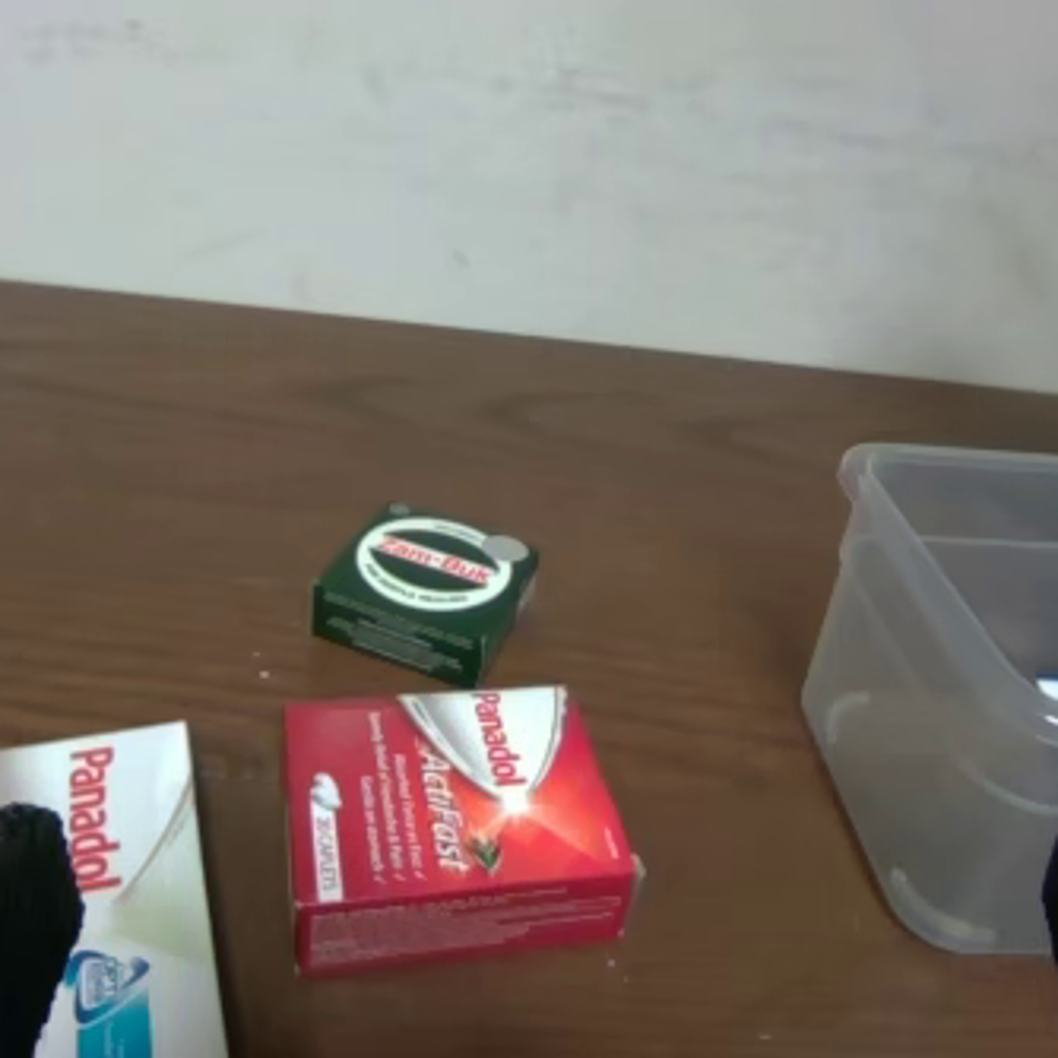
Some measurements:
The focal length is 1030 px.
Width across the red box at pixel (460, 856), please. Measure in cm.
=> around 8.5 cm
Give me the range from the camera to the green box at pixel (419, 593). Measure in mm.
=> around 358 mm
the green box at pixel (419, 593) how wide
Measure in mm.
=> around 69 mm
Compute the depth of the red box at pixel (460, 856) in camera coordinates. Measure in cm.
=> around 26.1 cm
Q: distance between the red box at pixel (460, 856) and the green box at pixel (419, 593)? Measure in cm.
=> around 11.5 cm
